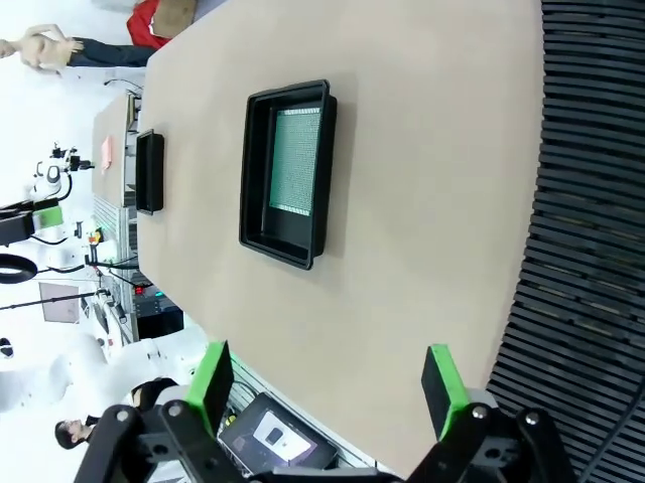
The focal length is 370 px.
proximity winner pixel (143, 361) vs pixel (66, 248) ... Pixel (143, 361).
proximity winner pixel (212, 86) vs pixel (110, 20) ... Pixel (212, 86).
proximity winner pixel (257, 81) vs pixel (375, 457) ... Pixel (375, 457).
